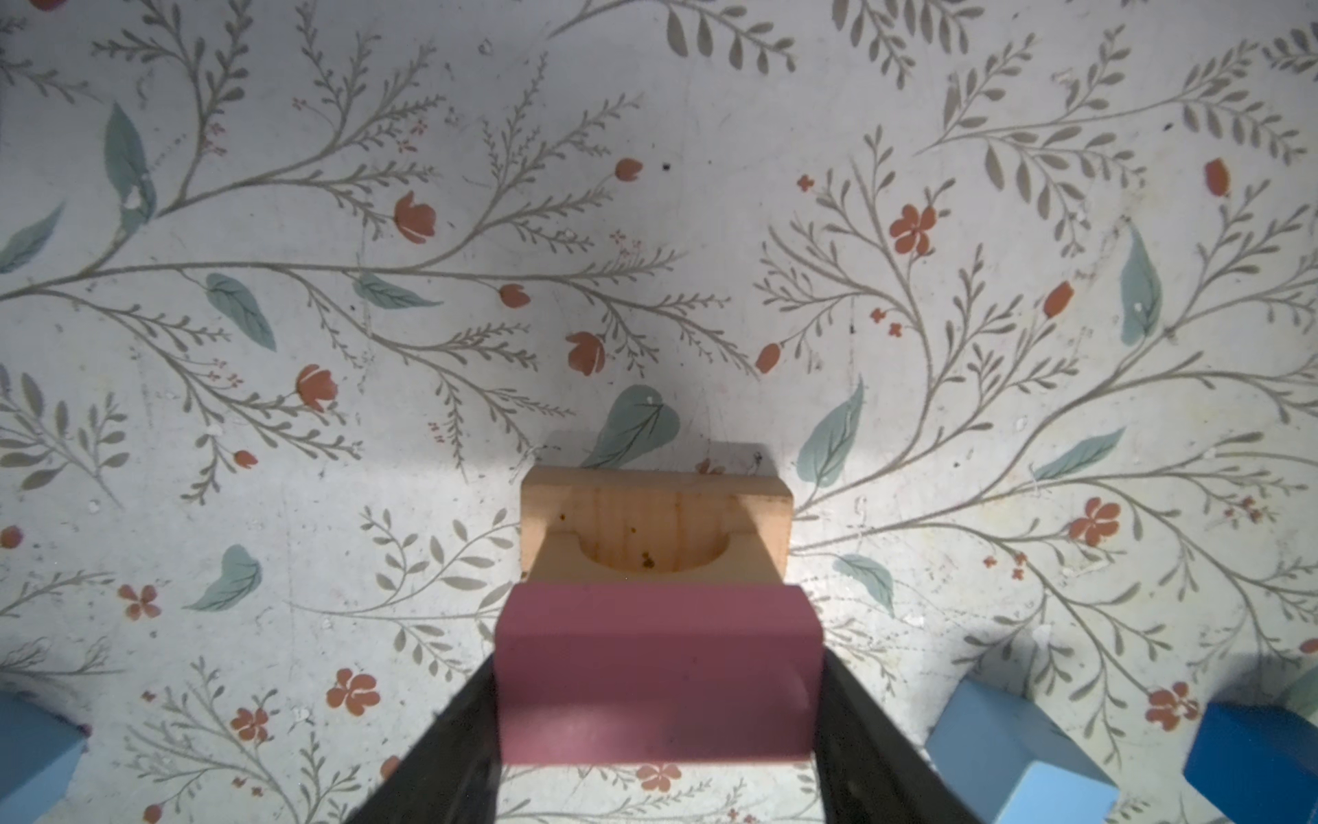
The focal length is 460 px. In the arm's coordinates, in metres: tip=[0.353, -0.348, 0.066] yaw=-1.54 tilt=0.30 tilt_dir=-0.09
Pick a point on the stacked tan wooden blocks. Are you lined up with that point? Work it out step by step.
Stacked tan wooden blocks: pixel (657, 516)
Where the gripper would land: (656, 680)
Gap right in the image ≈ 0.002 m
Gap up in the image ≈ 0.019 m
Image right, in the arm's axes = (cos(yaw), sin(yaw)) = (cos(-1.54), sin(-1.54)) = (0.031, -1.000)
Image up, in the arm's axes = (-sin(yaw), cos(yaw)) = (1.000, 0.031)
Move = gap right × image right + gap up × image up = 0.002 × (0.031, -1.000) + 0.019 × (1.000, 0.031) = (0.019, -0.001) m
Goal = tip + move = (0.353, -0.348) + (0.019, -0.001) = (0.372, -0.349) m
Distance to move = √(0.019² + (-0.001)²) = 0.019 m
Lined up (within 0.02 m)? 0.019 < 0.02, so yes
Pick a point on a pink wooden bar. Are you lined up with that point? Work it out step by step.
Pink wooden bar: pixel (657, 664)
Where the gripper would land: (656, 680)
Gap right in the image ≈ 0.000 m
Gap up in the image ≈ 0.010 m
Image right, in the arm's axes = (cos(yaw), sin(yaw)) = (cos(-1.54), sin(-1.54)) = (0.031, -1.000)
Image up, in the arm's axes = (-sin(yaw), cos(yaw)) = (1.000, 0.031)
Move = gap right × image right + gap up × image up = 0.000 × (0.031, -1.000) + 0.010 × (1.000, 0.031) = (0.010, 0.000) m
Goal = tip + move = (0.353, -0.348) + (0.010, 0.000) = (0.363, -0.348) m
Distance to move = √(0.010² + 0.000²) = 0.010 m
Lined up (within 0.02 m)? 0.010 < 0.02, so yes
